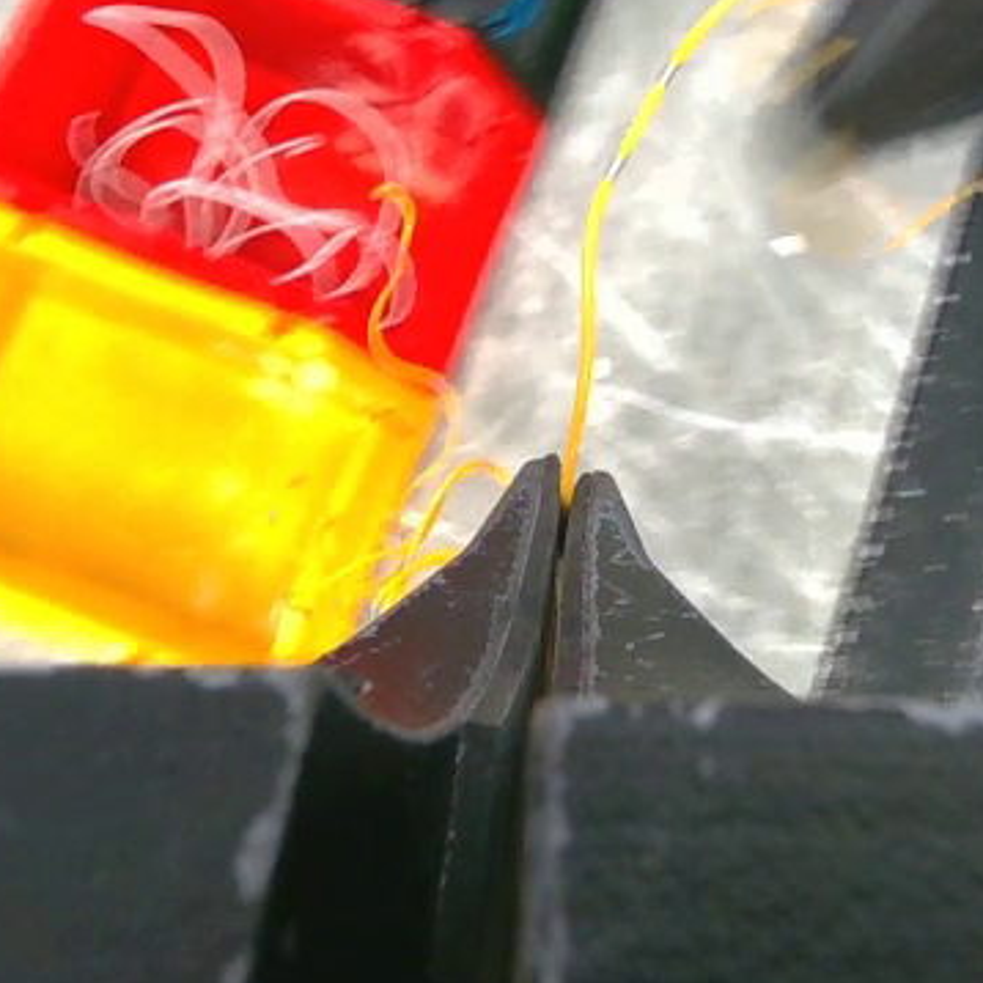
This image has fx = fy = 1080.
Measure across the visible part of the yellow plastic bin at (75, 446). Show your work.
Actual span: about 11.9 cm
Edge pixels: (26, 632), (162, 272)
Apparent span = sqrt((162 - 26)^2 + (632 - 272)^2) = 385 px
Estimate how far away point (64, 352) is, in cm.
41.4
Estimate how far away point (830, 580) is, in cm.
45.8
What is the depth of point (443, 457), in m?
0.44
